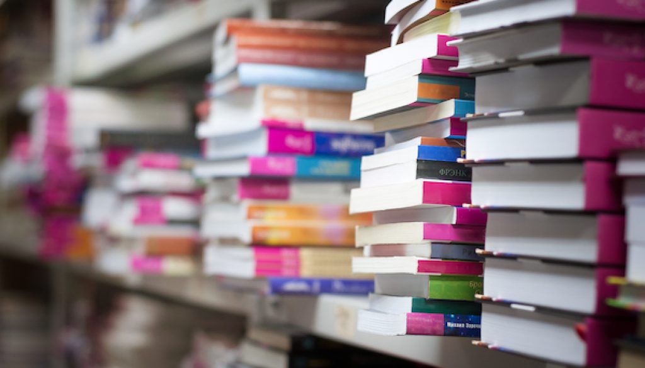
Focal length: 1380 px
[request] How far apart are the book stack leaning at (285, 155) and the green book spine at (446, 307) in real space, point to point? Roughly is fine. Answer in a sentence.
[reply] I'd say 0.4 m.
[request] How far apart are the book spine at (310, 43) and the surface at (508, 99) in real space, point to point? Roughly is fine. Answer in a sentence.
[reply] I'd say 0.5 m.
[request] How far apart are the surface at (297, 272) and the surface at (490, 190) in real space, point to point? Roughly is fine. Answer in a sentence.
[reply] I'd say 0.5 m.
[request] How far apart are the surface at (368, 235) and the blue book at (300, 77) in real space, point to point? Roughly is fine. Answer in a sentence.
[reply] I'd say 0.3 m.
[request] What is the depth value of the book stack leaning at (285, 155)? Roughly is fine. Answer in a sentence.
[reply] It's roughly 1.6 m from the lens.
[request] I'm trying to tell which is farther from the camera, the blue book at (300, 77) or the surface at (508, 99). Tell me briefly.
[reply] Looks like the blue book at (300, 77).
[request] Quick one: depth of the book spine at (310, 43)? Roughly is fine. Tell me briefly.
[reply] Depth: 1.7 m.
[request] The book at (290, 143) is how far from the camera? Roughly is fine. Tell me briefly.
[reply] Close to 1.6 m.
